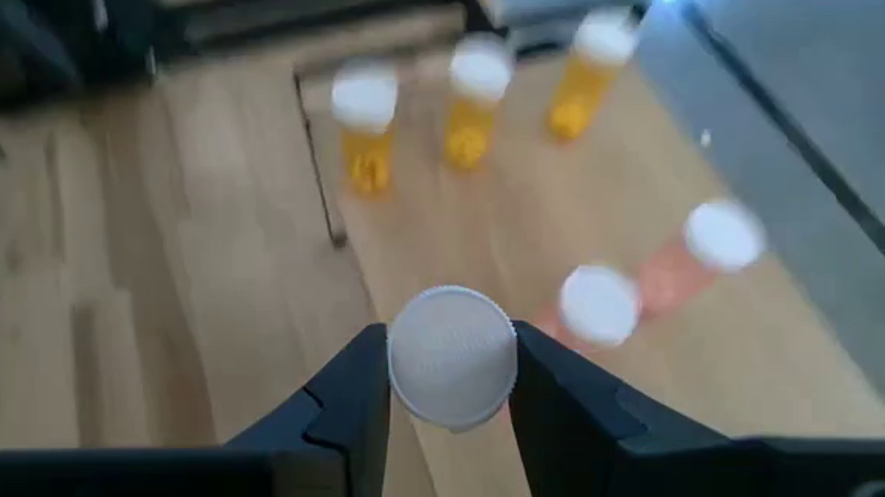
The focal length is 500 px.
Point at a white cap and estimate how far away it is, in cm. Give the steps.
Location: (450, 335)
Opposite edges: (452, 287), (452, 430)
Size in pixels = 430 − 287 = 143 px
Physical size ≈ 2.6 cm
Depth = focal length × physical size / size in pixels = 500 × 2.6 / 143 = 9.1 cm
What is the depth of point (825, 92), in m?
1.594
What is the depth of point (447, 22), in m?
0.509
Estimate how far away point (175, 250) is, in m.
0.392
